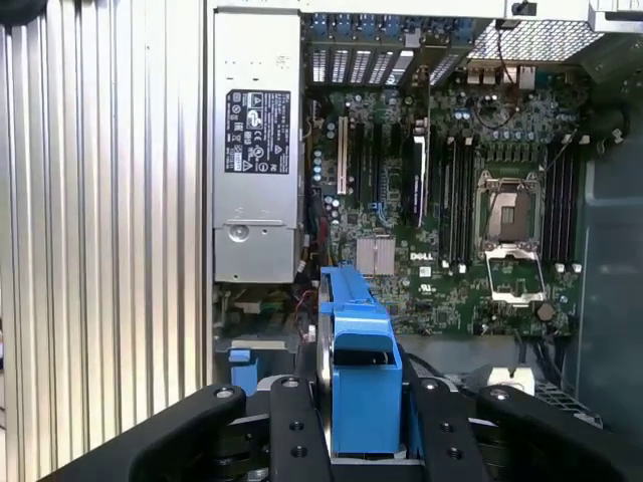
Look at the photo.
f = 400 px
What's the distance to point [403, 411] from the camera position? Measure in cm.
Around 11.7 centimetres
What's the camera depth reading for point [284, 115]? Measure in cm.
Around 30.8 centimetres
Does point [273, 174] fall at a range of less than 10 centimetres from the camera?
Nope
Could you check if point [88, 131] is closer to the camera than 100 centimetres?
Yep
